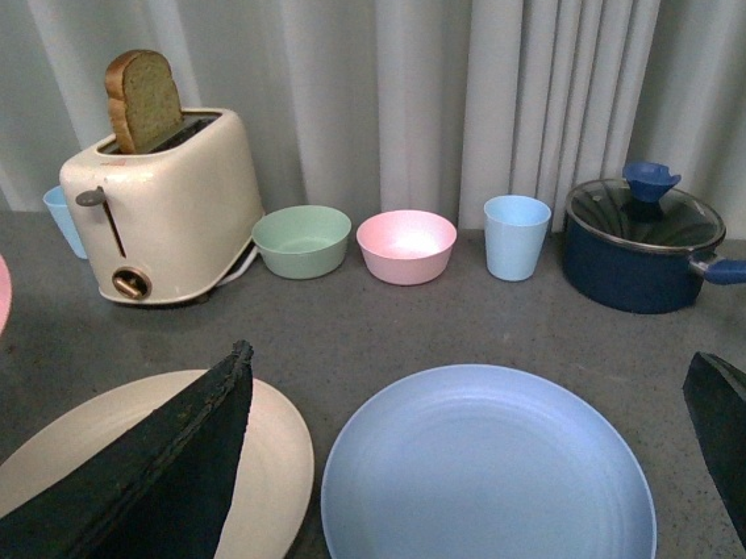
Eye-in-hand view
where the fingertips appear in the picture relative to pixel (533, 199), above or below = below
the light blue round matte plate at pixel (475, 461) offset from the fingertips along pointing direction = 19cm
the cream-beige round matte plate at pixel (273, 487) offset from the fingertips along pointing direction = 16cm
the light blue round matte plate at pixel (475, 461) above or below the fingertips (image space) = below
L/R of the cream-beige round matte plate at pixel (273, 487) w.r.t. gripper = left
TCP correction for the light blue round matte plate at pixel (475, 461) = right 3cm / down 27cm
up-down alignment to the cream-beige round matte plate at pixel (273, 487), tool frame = down 26cm
